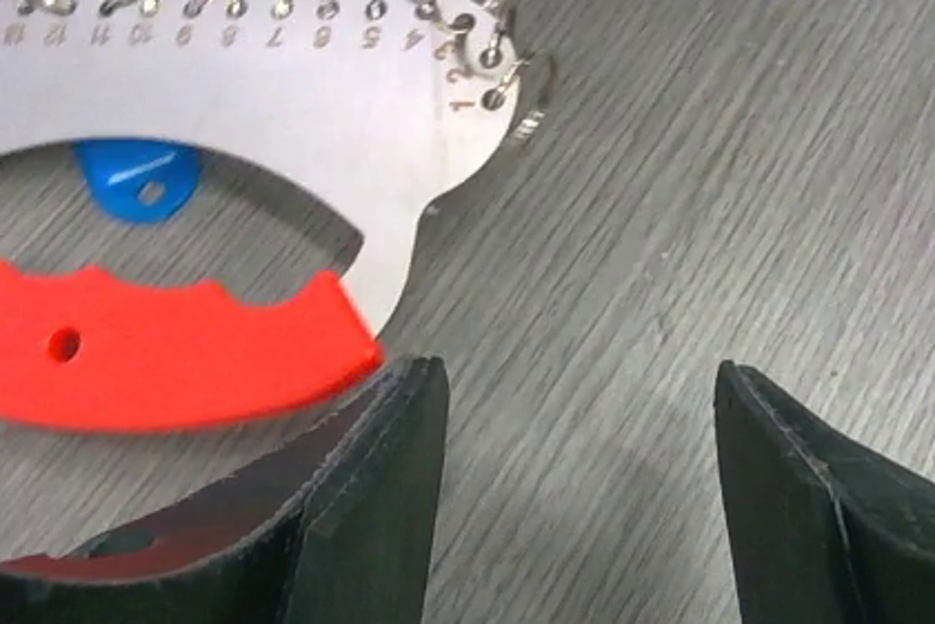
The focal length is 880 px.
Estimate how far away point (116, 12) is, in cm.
17.9
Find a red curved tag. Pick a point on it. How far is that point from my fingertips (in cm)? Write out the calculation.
Where the fingertips would meet: pixel (579, 383), depth ≈ 14.9 cm
Red curved tag: pixel (87, 349), depth ≈ 15.3 cm
Ahead = object depth - fingertip depth = 15.3 - 14.9 = 0.4 cm
Right of the fingertips ≈ -8.7 cm
Down from the fingertips ≈ -0.5 cm
Distance = √(ahead² + right² + down²) = √(0.4² + (-8.7)² + (-0.5)²) = 8.7 cm
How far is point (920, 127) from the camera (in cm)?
21.2
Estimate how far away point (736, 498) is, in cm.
13.1
